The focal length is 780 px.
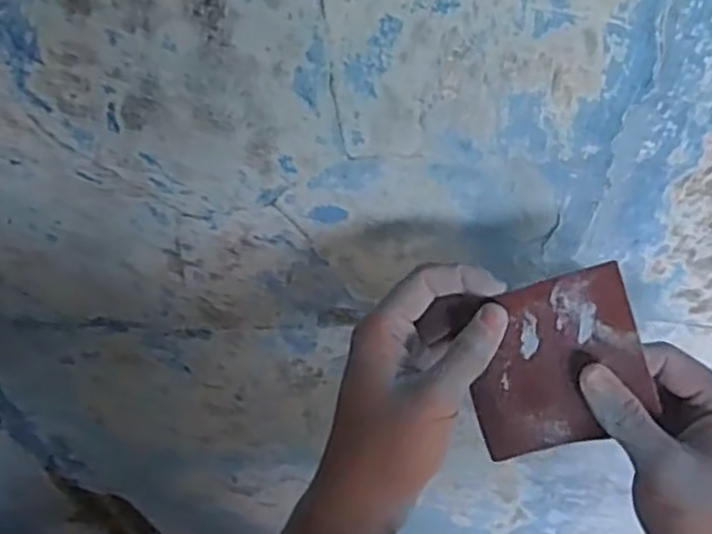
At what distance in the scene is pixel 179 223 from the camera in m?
0.509

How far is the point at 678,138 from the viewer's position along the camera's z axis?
388 mm

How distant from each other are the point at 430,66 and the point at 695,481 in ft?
0.780

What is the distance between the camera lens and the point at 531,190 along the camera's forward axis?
433 millimetres

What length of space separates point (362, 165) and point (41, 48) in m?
0.171

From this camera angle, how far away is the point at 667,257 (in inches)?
17.79

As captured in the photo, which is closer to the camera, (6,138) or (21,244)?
(6,138)

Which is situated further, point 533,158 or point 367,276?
point 367,276

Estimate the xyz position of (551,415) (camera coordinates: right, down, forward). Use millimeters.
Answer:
(105, 79, 404)

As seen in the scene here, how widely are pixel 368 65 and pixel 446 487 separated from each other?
46.5cm

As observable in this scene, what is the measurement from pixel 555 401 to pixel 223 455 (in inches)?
16.69

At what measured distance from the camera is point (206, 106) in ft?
1.424

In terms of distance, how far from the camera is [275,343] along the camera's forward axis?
595mm

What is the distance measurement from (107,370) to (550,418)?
39.9cm

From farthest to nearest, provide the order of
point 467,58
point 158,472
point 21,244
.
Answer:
1. point 158,472
2. point 21,244
3. point 467,58

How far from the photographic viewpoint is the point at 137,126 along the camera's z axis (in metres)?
0.455

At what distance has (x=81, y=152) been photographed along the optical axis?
1.562 feet

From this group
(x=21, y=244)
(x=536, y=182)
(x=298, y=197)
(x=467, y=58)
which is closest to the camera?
(x=467, y=58)

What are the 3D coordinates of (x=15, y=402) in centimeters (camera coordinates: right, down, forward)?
(-29.3, 11.9, 71.4)

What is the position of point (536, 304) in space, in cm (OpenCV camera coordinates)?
(9.4, 1.9, 39.7)

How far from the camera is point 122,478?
2.700 feet

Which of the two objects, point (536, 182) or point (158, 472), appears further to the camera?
point (158, 472)

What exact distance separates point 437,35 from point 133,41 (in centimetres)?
15.3
